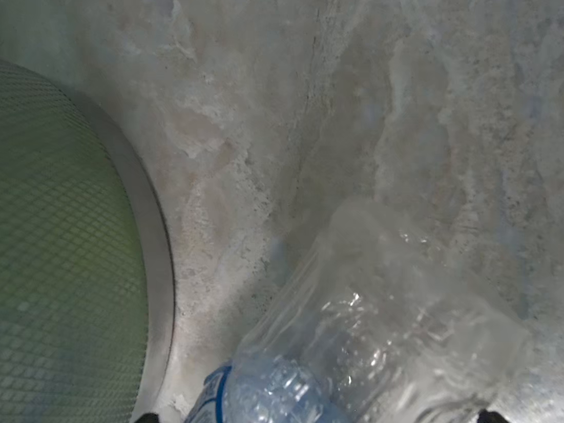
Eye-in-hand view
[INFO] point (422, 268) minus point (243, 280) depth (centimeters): -3.5
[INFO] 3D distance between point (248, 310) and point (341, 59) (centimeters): 10.5
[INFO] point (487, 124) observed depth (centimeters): 11.3
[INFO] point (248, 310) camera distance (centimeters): 15.5
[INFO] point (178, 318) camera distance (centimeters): 17.1
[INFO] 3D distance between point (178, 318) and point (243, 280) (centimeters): 4.2
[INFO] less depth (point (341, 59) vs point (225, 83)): point (341, 59)
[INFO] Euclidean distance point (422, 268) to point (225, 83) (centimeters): 11.0
